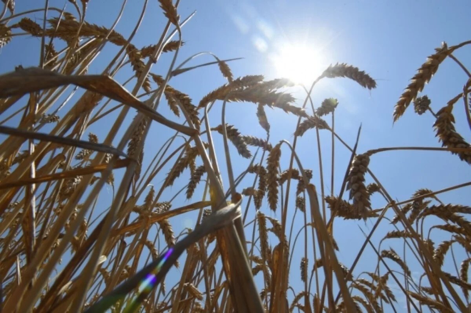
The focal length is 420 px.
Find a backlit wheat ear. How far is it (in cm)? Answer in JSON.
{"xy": [421, 80], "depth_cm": 38.8}
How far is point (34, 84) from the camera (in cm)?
16.4
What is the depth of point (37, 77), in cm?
16.5
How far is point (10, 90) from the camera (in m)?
0.159
